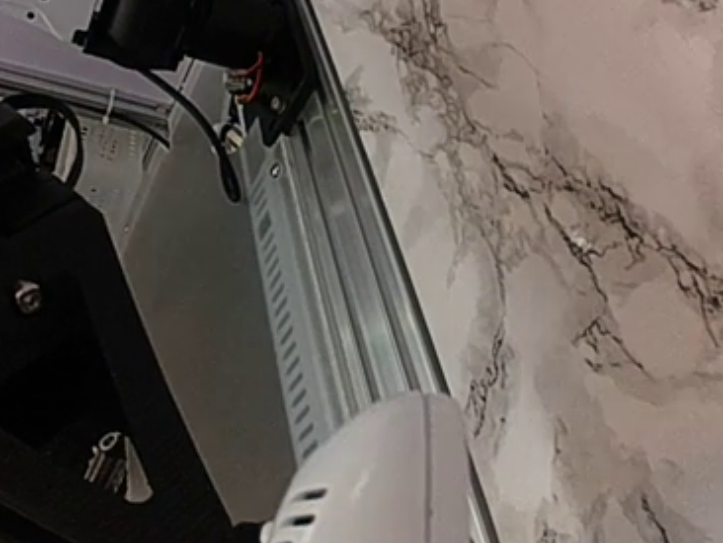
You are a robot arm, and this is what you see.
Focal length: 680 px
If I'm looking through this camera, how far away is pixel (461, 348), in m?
0.28 m.

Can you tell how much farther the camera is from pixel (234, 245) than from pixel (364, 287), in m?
0.17 m.

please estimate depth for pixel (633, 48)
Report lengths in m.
0.22 m.

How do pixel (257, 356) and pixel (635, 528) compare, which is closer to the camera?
Pixel (635, 528).

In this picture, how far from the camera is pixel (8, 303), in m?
0.12 m.

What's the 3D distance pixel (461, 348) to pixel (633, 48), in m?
0.14 m.

